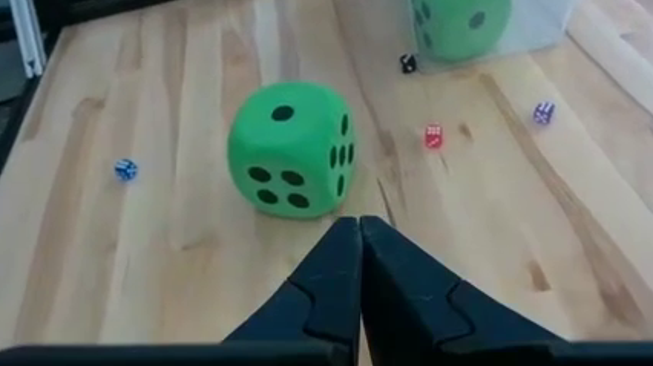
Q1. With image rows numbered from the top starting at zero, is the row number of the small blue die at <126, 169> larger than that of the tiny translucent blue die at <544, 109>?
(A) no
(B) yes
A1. B

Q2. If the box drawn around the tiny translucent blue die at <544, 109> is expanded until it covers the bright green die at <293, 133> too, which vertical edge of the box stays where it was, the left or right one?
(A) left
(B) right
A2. B

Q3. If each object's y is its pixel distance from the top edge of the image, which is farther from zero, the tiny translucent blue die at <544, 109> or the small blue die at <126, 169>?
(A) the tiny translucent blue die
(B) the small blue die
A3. B

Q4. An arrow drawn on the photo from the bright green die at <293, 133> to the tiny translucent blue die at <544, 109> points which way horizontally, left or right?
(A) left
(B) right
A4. B

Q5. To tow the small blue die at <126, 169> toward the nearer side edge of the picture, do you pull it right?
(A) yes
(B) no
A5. B

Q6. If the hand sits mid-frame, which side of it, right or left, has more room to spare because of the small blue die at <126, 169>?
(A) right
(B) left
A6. A

